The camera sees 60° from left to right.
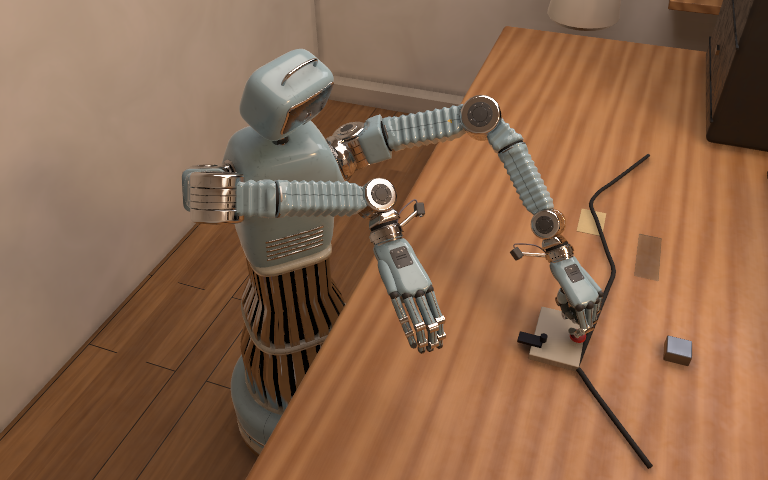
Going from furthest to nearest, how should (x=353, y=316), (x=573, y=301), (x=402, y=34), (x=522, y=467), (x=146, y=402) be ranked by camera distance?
1. (x=402, y=34)
2. (x=146, y=402)
3. (x=353, y=316)
4. (x=573, y=301)
5. (x=522, y=467)

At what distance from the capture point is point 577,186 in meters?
2.021

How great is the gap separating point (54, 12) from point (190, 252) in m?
1.175

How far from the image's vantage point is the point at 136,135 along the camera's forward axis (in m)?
2.573

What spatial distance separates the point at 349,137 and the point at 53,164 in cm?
121.1

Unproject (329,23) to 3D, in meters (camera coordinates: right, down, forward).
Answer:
(-0.315, -1.250, 3.823)

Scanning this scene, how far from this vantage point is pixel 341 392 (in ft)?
4.737

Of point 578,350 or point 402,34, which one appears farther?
point 402,34

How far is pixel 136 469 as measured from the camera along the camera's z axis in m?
2.136

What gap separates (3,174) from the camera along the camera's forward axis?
202.9 cm

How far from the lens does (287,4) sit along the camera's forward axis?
137.12 inches

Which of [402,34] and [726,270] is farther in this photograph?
[402,34]

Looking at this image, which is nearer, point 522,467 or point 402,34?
point 522,467

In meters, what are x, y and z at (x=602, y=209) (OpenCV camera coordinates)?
(0.638, -0.089, 1.932)

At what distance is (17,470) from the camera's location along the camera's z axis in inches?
84.15

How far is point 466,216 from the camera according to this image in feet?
6.278

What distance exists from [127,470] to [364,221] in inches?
58.03

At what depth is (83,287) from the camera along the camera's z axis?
97.48 inches

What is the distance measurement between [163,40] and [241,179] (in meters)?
1.714

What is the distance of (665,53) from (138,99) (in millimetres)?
2123

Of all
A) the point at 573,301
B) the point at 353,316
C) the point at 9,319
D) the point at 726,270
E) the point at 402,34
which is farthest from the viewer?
the point at 402,34

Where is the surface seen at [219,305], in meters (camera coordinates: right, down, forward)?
(-0.670, 0.267, 2.695)

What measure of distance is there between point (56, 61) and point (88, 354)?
3.535 feet
